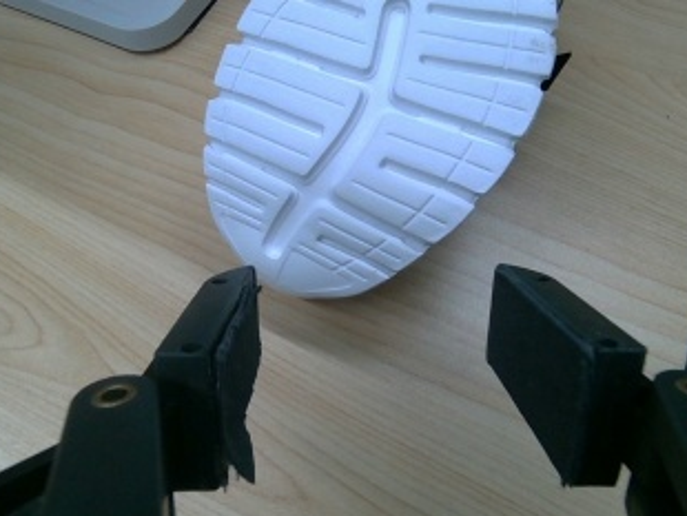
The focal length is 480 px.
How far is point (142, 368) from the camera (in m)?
0.178
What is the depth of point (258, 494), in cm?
16.0
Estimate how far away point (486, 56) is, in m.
0.137
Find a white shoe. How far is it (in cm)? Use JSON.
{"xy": [371, 111], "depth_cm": 14.6}
